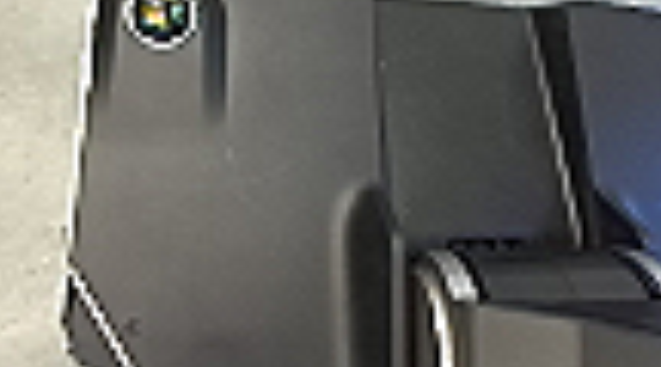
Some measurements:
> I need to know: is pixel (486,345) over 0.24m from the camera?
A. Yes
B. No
A
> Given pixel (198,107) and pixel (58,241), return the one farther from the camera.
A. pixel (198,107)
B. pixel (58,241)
B
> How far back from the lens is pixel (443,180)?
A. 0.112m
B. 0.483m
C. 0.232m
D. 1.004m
B
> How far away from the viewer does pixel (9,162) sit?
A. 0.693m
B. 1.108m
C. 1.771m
A
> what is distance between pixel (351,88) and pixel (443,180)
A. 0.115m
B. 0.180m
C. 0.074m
A
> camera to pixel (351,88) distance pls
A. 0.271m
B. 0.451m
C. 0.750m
B
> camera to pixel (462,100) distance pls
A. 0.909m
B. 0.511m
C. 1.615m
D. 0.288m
B
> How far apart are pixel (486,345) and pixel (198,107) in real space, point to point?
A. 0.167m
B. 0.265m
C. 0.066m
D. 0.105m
B
